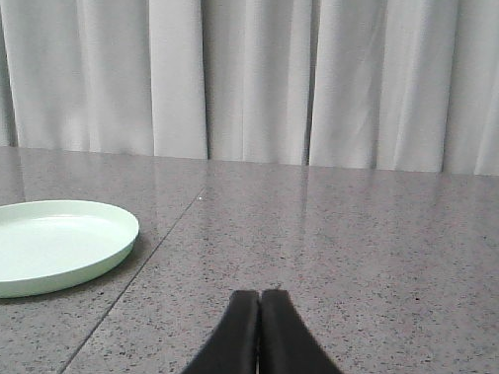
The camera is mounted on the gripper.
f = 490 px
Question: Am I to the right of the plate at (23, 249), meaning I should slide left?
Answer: yes

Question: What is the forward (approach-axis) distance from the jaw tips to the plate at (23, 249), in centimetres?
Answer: approx. 30.2 centimetres

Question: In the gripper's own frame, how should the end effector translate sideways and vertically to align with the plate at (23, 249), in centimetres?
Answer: 21.2 centimetres to the left, then 12.8 centimetres down

